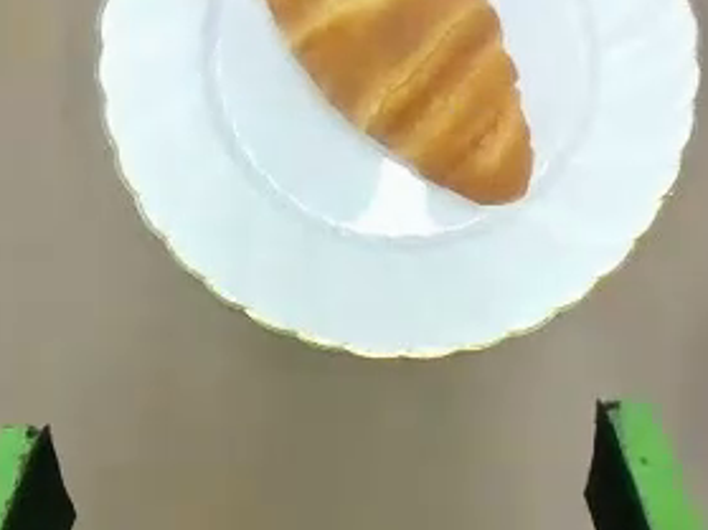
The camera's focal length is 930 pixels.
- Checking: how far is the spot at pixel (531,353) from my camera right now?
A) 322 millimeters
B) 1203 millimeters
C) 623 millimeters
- A
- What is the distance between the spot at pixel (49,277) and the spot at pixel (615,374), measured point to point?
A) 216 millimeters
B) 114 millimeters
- A
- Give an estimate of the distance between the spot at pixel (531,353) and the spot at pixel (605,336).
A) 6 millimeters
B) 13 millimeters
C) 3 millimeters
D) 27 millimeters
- D
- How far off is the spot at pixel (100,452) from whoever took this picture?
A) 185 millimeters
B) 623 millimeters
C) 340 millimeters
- C
